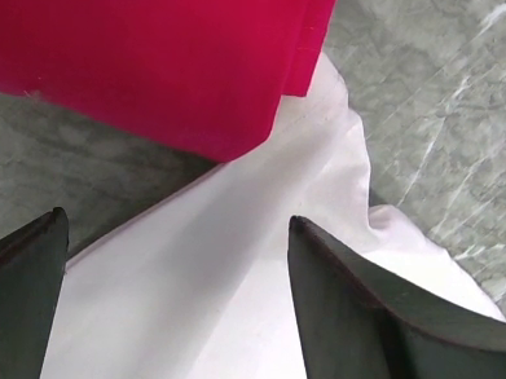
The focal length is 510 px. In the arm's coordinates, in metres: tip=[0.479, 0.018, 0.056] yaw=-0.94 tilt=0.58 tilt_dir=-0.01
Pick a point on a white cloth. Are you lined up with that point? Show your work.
White cloth: pixel (174, 369)
Where the gripper would land: (139, 170)
Error right in the picture ≈ 0.013 m
Error up in the picture ≈ -0.107 m
Picture right, in the arm's axes = (cos(yaw), sin(yaw)) = (cos(-0.94), sin(-0.94)) = (0.590, -0.808)
Picture up, in the arm's axes = (-sin(yaw), cos(yaw)) = (0.808, 0.590)
Move = error right × picture right + error up × picture up = 0.013 × (0.590, -0.808) + (-0.107) × (0.808, 0.590) = (-0.079, -0.074) m
New position = tip + move = (0.479, 0.018) + (-0.079, -0.074) = (0.400, -0.056) m
Length of the move = √((-0.079)² + (-0.074)²) = 0.108 m
Lined up (within 0.02 m)? 0.108 ≥ 0.02, so no
